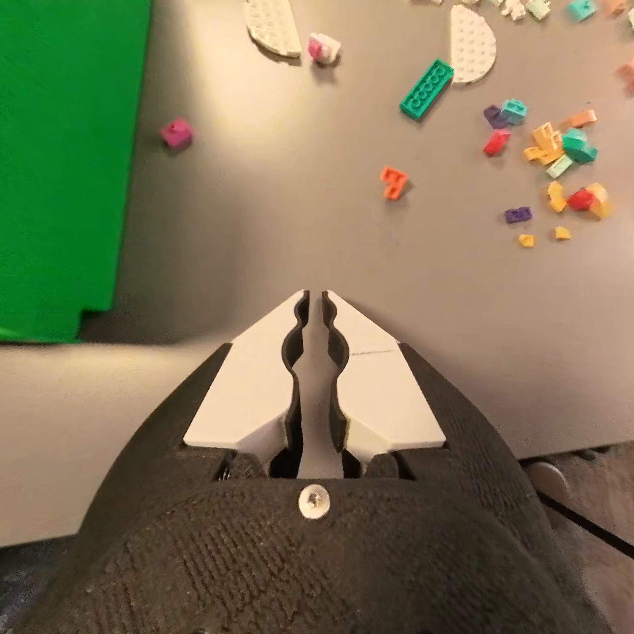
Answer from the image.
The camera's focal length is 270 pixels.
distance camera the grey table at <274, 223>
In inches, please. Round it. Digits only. 7
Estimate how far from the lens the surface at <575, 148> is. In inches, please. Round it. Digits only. 7
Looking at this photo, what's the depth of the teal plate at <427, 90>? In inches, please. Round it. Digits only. 7
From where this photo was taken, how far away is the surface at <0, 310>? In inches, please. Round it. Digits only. 4
